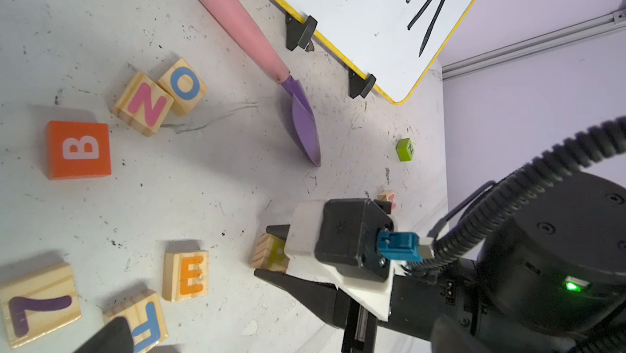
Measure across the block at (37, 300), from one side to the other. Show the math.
Actual size ≈ 3.0 cm
Edge pixels: (28, 275), (49, 331)
Size in pixels = sqrt((49 - 28)^2 + (331 - 275)^2) = 60 px
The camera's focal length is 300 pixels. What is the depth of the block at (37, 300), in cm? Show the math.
Depth = focal length * actual size / size in pixels = 300 * 3.0 / 60 = 15.0 cm
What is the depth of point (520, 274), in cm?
14.7
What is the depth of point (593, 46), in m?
0.667
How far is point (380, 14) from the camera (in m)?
0.381
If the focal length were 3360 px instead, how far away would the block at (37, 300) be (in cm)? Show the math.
Depth = focal length * actual size / size in pixels = 3360 * 3.0 / 60 = 168.0 cm
